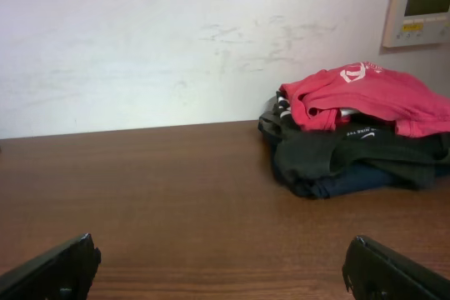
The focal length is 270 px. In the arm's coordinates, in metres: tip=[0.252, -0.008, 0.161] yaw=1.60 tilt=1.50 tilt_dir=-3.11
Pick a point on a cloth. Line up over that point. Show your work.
Cloth: at (361, 87)
Going straight down, the gripper lands: below the image
Gap right in the image: about 0.196 m
Gap up in the image: about 0.319 m
Image right, in the arm's axes = (cos(yaw), sin(yaw)) = (cos(1.60), sin(1.60)) = (-0.029, 1.000)
Image up, in the arm's axes = (-sin(yaw), cos(yaw)) = (-1.000, -0.029)
Move = gap right * image right + gap up * image up = 0.196 * (-0.029, 1.000) + 0.319 * (-1.000, -0.029) = (-0.325, 0.187) m
Goal = tip + move = (0.252, -0.008) + (-0.325, 0.187) = (-0.073, 0.179) m
Length of the move = sqrt((-0.325)^2 + 0.187^2) = 0.375 m
Lined up to begin with (within 0.02 m)? 0.375 >= 0.02, so no
